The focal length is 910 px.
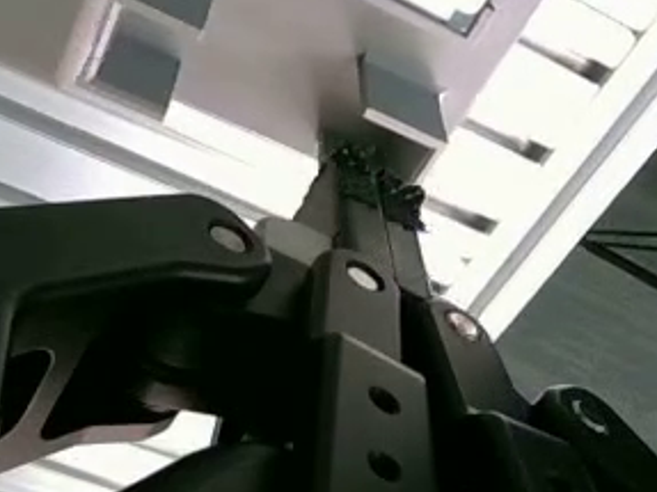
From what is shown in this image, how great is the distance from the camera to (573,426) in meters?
0.114

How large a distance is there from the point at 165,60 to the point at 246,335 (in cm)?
25.0

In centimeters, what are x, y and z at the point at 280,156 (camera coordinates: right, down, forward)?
(-2.0, -3.7, 37.7)

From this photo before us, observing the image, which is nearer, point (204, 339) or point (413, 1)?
point (204, 339)

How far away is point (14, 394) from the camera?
9.3 centimetres

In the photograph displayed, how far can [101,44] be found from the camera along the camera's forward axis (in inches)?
11.83

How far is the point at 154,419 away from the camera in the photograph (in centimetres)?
10.8

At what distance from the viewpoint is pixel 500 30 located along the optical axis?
13.37 inches

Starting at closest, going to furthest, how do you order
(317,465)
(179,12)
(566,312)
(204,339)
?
(317,465), (204,339), (179,12), (566,312)

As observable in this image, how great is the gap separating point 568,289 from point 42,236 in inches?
58.21

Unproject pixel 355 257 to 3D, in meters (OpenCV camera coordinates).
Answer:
(0.004, 0.002, 0.124)

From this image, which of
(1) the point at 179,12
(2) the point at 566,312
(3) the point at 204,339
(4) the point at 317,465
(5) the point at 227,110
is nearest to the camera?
(4) the point at 317,465

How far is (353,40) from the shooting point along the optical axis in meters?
0.342

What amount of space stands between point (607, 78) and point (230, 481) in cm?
31.5

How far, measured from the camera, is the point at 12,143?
0.372 metres

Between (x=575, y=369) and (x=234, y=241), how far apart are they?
1583mm

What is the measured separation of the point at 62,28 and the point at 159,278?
0.111 m

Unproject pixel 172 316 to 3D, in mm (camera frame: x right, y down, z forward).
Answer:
(-18, 8, 105)

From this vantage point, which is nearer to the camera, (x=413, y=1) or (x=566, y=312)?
(x=413, y=1)

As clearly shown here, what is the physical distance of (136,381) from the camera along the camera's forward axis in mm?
107

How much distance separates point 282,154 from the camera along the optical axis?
377mm

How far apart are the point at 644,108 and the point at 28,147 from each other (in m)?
0.250

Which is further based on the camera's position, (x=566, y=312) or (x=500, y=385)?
(x=566, y=312)
